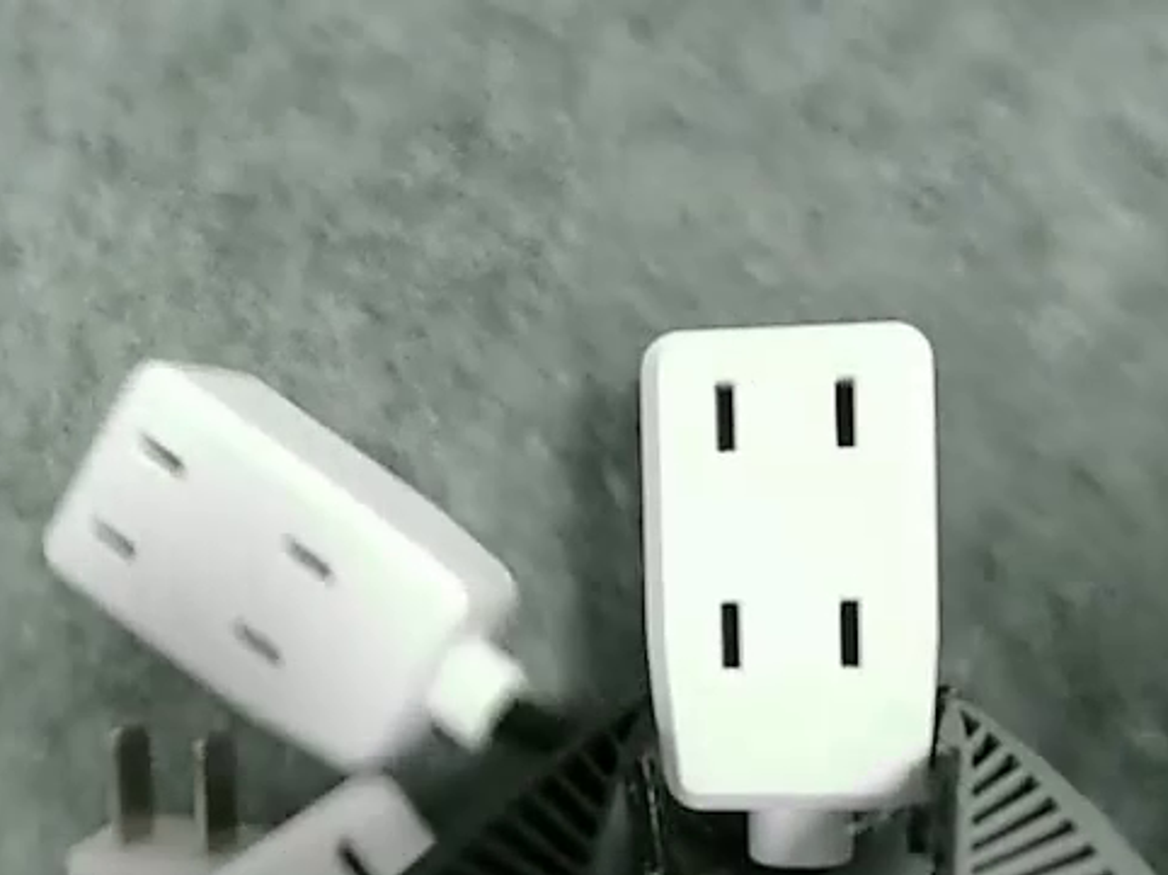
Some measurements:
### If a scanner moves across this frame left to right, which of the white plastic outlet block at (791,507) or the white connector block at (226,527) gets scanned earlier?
the white connector block

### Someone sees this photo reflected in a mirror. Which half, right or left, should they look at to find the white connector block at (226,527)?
right

